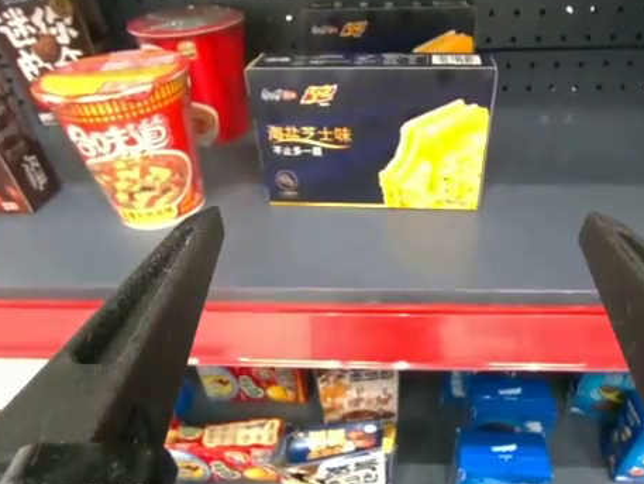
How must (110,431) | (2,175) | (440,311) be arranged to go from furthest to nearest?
1. (2,175)
2. (440,311)
3. (110,431)

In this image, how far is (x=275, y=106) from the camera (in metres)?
0.31

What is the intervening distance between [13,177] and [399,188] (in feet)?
0.92

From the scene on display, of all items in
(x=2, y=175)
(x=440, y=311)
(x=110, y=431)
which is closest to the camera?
(x=110, y=431)

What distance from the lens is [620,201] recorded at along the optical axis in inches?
13.19

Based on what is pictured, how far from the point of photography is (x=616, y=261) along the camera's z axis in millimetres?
102

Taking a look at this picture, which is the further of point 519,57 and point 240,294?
point 519,57

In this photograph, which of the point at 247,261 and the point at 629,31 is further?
the point at 629,31

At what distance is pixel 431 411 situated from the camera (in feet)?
2.13

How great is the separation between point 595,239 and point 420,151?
0.672ft

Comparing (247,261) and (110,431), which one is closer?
(110,431)

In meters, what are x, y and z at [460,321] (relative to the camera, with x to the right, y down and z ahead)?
(0.081, 0.046, 0.266)

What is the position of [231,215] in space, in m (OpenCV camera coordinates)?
(-0.065, -0.020, 0.352)

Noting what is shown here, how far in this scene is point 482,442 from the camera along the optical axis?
48.1cm

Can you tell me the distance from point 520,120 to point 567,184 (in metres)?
0.12

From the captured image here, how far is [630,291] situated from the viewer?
96 millimetres

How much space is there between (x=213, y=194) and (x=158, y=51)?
0.11 m

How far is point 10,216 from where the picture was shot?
1.235ft

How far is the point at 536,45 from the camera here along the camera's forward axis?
44.7cm

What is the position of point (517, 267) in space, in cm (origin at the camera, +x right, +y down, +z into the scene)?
(12.4, 1.6, 28.3)

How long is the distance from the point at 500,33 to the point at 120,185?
0.37 metres

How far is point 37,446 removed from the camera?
65 mm

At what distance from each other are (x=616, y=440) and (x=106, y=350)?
2.219 ft
